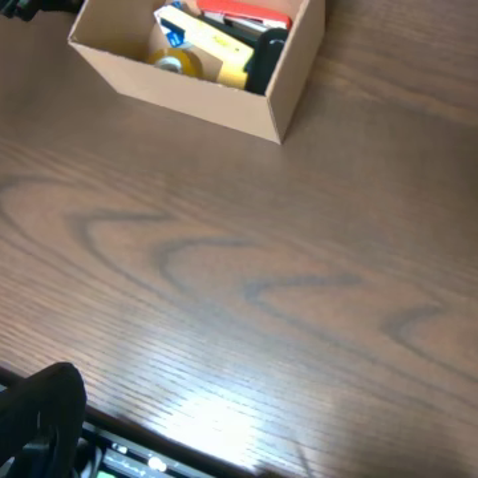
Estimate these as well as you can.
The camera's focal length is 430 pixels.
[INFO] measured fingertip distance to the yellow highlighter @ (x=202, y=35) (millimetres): 424
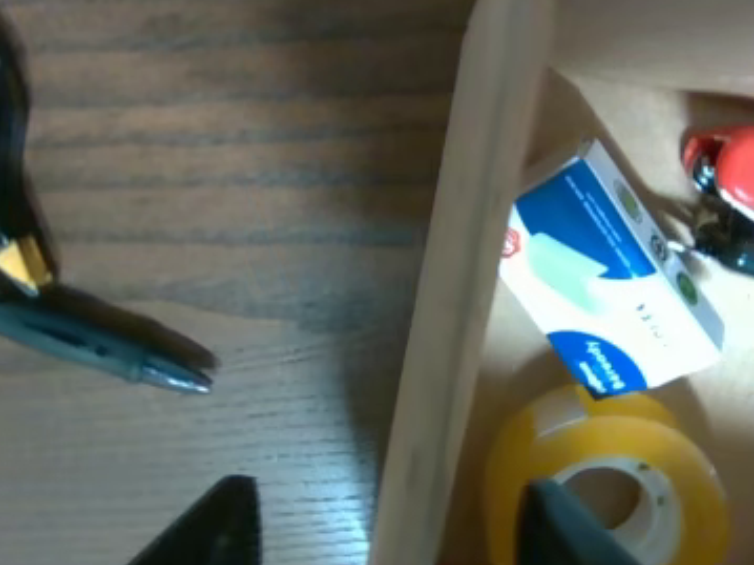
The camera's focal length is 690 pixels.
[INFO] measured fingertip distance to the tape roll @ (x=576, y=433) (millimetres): 74
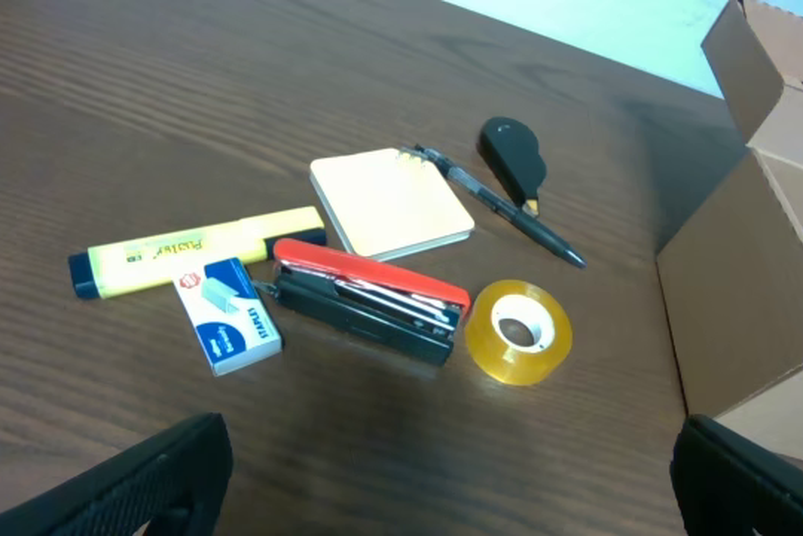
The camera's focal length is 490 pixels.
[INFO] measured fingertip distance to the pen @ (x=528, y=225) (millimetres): 243
